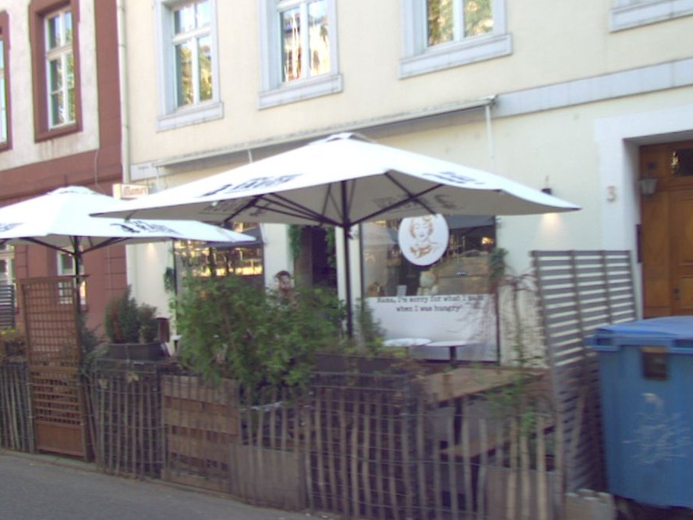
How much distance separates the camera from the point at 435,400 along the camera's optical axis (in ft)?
17.3

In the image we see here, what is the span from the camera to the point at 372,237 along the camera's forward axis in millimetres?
11147

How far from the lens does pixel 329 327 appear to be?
606cm

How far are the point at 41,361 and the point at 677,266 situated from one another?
7.16 m

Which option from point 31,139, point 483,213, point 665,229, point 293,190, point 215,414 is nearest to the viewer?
point 293,190

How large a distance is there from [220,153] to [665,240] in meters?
6.50

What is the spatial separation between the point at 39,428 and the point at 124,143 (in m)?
7.00

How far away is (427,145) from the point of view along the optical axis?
34.0 ft

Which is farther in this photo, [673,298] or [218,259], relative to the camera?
[218,259]

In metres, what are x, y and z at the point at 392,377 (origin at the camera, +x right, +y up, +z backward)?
(0.31, -0.76, -5.18)

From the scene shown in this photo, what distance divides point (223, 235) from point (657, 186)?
5.50 m

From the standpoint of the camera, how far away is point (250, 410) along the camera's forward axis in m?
5.85

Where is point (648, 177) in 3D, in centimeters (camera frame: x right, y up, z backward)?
(352, 92, -931)

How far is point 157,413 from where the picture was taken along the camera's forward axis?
22.4 ft

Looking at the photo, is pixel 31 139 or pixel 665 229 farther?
pixel 31 139

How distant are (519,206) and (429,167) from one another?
1637 mm

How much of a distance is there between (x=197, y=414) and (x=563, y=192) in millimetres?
5104

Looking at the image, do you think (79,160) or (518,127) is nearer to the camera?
(518,127)

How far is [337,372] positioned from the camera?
5.63 m

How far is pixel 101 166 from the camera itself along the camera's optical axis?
46.8ft

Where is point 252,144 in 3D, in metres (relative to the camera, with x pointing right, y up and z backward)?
(-1.45, 1.73, -12.19)

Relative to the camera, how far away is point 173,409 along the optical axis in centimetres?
672

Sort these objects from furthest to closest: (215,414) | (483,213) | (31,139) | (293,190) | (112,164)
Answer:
(31,139) > (112,164) > (483,213) > (215,414) > (293,190)
